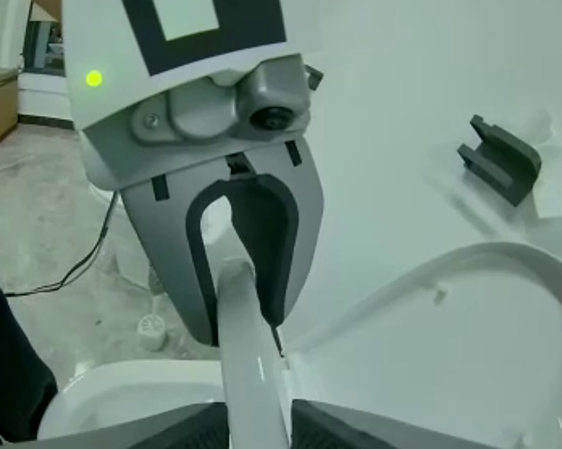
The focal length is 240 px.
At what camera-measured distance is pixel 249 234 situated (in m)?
0.169

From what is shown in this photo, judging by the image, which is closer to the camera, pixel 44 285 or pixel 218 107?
pixel 218 107

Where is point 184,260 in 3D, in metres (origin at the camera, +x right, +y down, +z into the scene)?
(-0.044, 0.016, 0.106)

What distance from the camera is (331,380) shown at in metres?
0.459

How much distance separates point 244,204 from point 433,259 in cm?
34.2

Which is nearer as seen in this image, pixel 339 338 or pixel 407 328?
pixel 407 328

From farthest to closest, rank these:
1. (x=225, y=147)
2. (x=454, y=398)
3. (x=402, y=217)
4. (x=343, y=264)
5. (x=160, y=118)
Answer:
(x=343, y=264) > (x=402, y=217) > (x=454, y=398) > (x=225, y=147) > (x=160, y=118)

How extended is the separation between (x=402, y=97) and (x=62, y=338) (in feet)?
4.748

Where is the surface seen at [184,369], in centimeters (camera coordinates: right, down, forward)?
(-19.3, 28.4, 41.0)

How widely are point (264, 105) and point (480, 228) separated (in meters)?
0.592

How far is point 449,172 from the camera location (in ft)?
1.896

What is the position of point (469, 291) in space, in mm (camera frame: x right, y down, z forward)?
(301, 91, 331)

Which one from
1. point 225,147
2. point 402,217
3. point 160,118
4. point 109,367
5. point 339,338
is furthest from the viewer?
point 402,217

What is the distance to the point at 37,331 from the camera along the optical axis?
59.4cm

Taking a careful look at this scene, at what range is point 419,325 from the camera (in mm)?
370

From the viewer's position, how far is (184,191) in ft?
0.340

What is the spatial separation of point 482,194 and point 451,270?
26.8 cm

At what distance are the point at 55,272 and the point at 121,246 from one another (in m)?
0.341

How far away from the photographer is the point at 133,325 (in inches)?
31.57

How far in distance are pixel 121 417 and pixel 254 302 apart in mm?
477

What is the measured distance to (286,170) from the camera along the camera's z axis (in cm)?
13.2

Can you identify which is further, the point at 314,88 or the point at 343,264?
the point at 314,88

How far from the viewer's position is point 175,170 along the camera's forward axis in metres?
0.100
